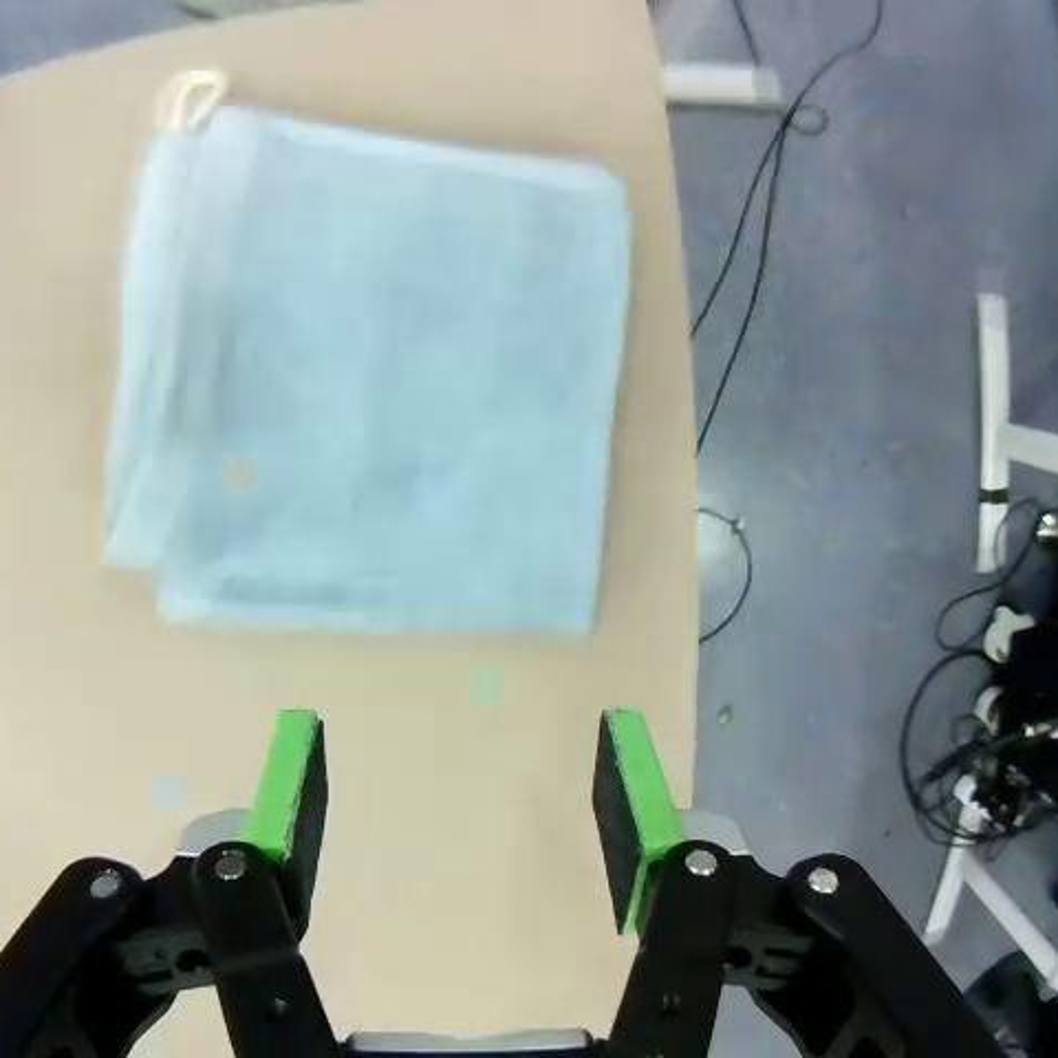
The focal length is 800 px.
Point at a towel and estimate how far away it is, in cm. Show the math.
Position in the image: (371, 463)
Edges: (120, 354), (613, 404)
Apparent size = √((613 − 120)² + (404 − 354)²) = 496 px
Actual size ≈ 17.7 cm
Distance = focal length × actual size ÷ apparent size = 800 × 17.7 ÷ 496 = 28.5 cm
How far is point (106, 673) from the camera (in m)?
0.324
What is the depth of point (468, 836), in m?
0.347
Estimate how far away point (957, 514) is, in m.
1.220
